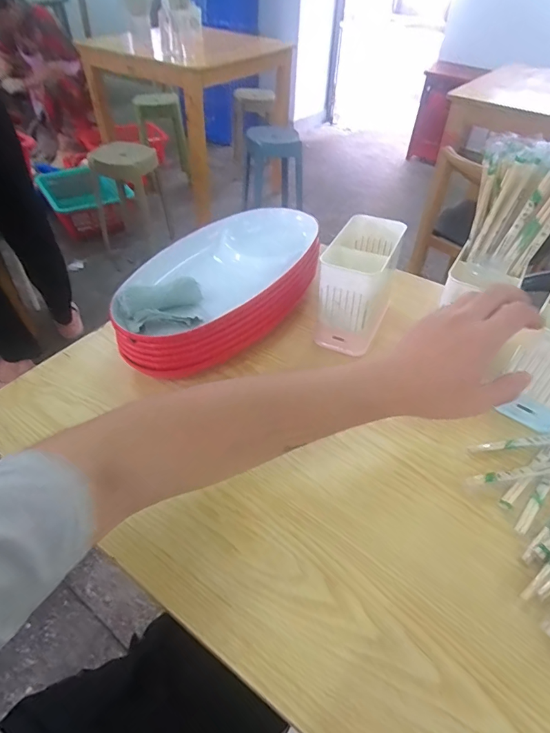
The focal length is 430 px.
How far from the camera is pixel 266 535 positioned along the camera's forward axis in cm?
39.6

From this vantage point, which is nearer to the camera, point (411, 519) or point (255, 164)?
point (411, 519)

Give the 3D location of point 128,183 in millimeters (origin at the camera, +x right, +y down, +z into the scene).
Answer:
(-710, -885, 2086)

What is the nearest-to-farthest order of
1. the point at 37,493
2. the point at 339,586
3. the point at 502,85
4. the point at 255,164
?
the point at 37,493 < the point at 339,586 < the point at 502,85 < the point at 255,164

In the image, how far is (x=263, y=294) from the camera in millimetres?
531

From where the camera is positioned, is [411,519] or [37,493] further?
[411,519]

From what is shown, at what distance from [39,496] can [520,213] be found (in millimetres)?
537

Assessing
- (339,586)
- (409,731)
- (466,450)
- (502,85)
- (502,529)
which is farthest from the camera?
(502,85)

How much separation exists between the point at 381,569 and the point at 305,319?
368mm

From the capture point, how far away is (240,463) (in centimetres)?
35.2

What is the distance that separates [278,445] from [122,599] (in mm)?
878

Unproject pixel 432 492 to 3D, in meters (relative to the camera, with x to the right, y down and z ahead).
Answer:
(0.158, 0.127, 0.434)

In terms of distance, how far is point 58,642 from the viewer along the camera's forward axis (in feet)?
3.237

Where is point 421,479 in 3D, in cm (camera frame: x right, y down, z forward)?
(15.1, 11.6, 44.5)

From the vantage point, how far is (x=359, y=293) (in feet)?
1.679

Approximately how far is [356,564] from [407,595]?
1.86 inches

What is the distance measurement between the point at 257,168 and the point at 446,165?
1.136m

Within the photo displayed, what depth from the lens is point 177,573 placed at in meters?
0.373

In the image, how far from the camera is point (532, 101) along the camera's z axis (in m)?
1.838

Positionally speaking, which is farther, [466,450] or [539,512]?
[466,450]

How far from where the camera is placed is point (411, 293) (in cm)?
73.5

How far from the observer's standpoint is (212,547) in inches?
15.23

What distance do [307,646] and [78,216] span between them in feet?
7.789
